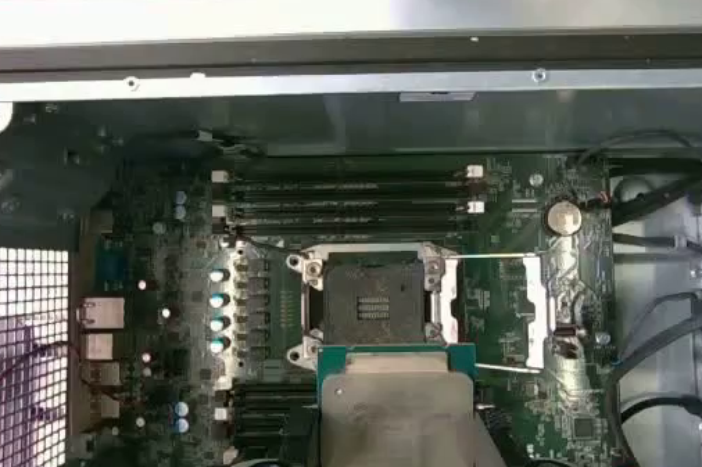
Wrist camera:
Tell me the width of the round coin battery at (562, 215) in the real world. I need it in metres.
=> Around 0.022 metres
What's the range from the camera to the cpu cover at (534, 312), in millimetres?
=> Around 324 millimetres
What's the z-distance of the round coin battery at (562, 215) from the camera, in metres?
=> Around 0.323 metres
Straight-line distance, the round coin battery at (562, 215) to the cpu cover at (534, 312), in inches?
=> Around 2.3 inches
